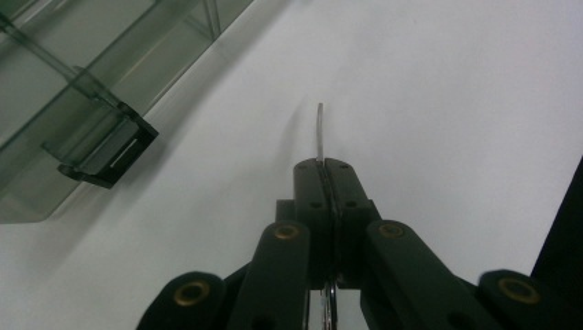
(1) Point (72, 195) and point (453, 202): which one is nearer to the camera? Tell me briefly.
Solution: Of point (72, 195) and point (453, 202), the lower depth value goes to point (72, 195).
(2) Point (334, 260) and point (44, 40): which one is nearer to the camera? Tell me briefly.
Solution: Of point (334, 260) and point (44, 40), the lower depth value goes to point (334, 260).
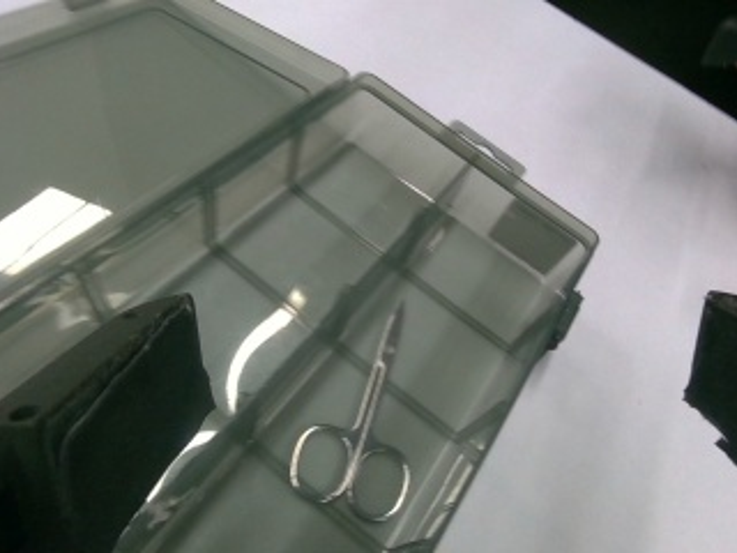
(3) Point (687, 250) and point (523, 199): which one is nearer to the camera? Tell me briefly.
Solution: Of point (687, 250) and point (523, 199), the lower depth value goes to point (523, 199).
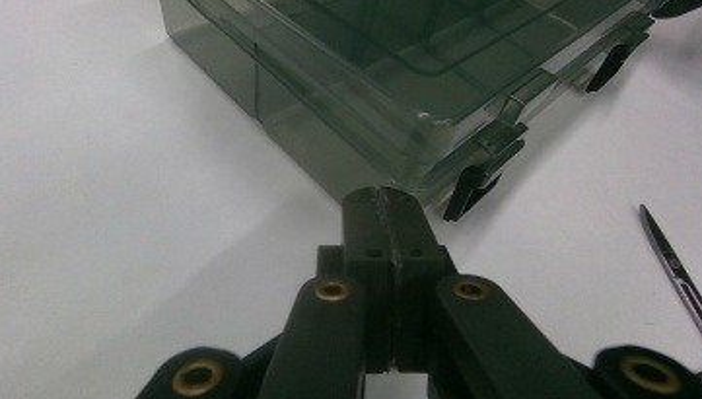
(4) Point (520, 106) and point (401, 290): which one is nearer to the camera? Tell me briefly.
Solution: Of point (520, 106) and point (401, 290), the lower depth value goes to point (401, 290).
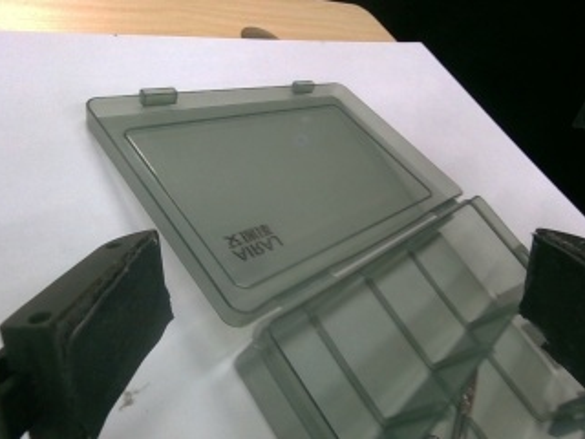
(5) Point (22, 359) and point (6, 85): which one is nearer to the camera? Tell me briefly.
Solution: Of point (22, 359) and point (6, 85), the lower depth value goes to point (22, 359).
